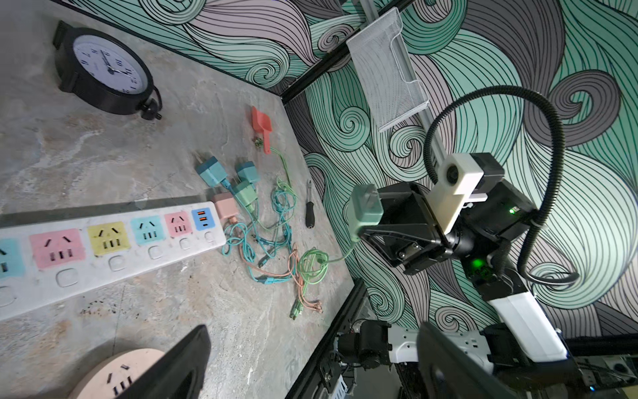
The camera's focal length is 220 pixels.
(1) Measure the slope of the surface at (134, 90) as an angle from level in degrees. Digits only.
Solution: 15
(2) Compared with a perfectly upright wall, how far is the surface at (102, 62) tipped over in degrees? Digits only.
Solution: 75
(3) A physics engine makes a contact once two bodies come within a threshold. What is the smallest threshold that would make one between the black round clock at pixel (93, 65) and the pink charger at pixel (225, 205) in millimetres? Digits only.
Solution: 152
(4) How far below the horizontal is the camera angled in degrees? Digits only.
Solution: 27
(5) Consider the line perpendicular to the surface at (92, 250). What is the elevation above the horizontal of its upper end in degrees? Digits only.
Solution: 88
